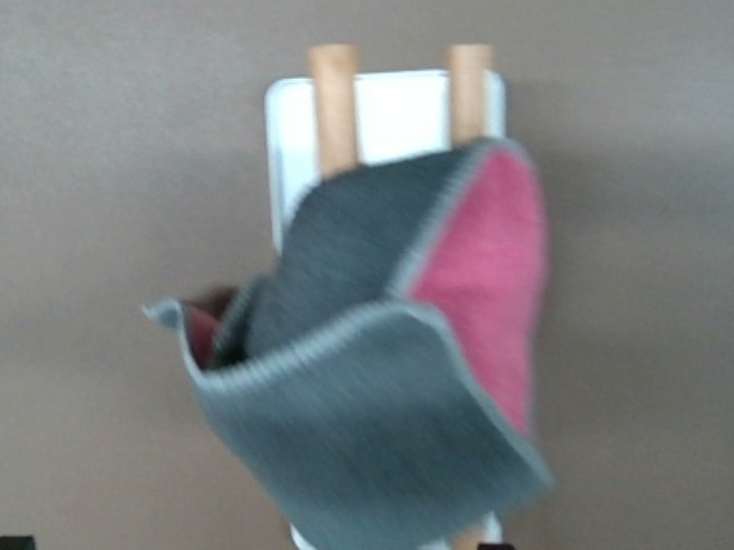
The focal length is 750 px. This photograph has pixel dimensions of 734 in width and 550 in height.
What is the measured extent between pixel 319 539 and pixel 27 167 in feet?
0.77

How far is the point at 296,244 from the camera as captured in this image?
243 mm

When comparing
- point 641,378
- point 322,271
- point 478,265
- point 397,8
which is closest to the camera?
point 322,271

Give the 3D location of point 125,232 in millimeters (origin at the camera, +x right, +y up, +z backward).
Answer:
(-120, 21, -362)

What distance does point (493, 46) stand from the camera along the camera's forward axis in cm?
35.0

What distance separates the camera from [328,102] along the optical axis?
0.23 meters

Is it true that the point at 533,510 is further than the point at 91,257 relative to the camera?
Yes

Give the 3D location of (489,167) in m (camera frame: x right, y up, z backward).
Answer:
(0.039, 0.035, -0.247)

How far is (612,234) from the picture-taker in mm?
366

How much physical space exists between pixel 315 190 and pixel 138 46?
0.522ft

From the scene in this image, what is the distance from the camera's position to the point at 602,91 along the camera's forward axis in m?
0.35

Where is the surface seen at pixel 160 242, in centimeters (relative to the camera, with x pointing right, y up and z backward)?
(-10.3, 1.6, -36.3)

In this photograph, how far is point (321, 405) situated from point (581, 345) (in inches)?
7.69

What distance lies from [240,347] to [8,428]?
194 mm

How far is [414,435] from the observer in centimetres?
22.7

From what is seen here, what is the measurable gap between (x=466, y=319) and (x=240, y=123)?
0.16 metres

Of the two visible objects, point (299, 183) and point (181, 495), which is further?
point (181, 495)

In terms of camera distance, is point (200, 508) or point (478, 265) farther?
point (200, 508)

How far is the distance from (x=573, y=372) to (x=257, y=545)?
0.19 meters

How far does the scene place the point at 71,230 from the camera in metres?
0.36

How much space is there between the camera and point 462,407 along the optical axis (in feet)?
0.74

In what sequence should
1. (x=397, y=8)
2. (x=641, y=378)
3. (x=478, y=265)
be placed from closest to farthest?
(x=478, y=265), (x=397, y=8), (x=641, y=378)

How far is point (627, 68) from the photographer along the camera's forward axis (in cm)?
35.3
